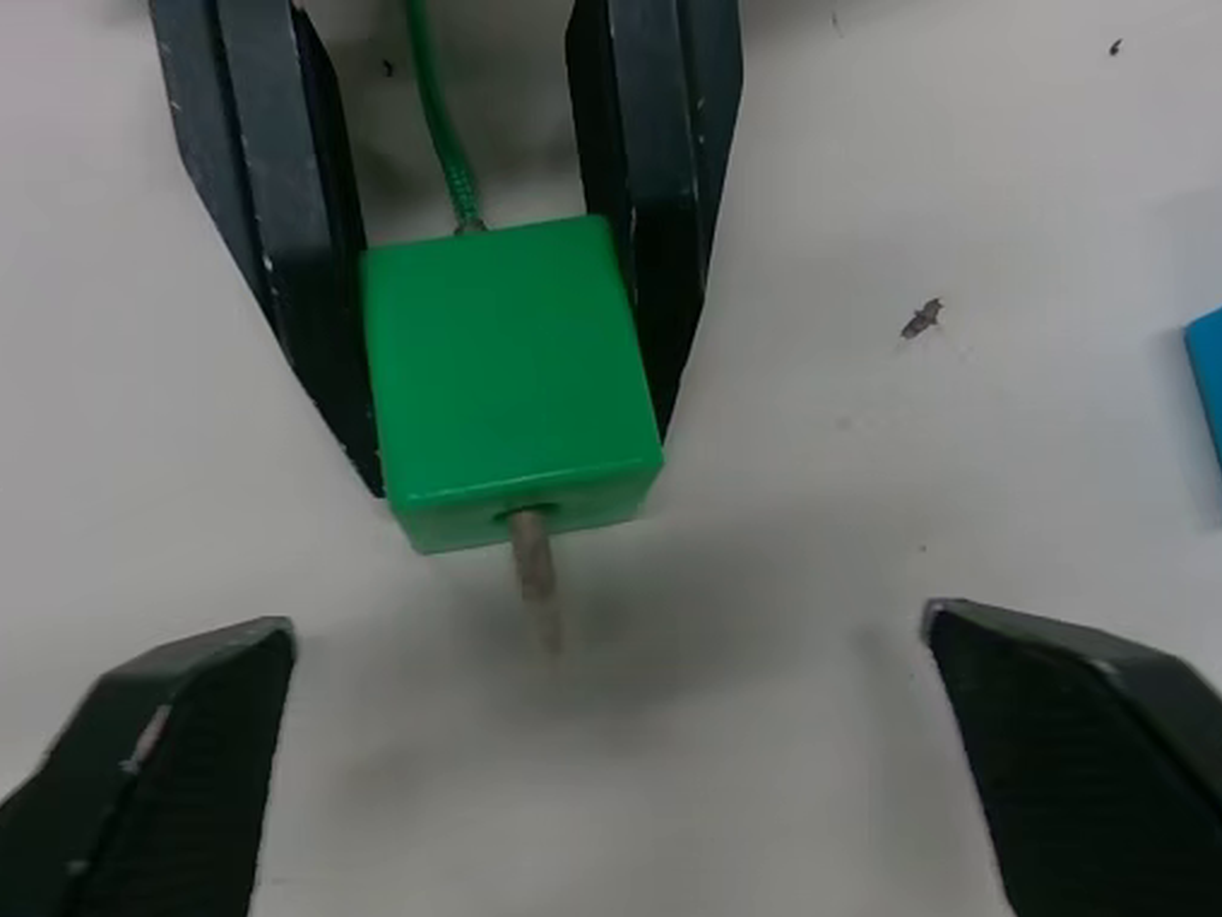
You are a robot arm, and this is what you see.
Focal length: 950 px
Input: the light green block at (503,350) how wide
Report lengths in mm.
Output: Around 28 mm.
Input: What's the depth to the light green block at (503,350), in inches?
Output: Around 3.8 in.
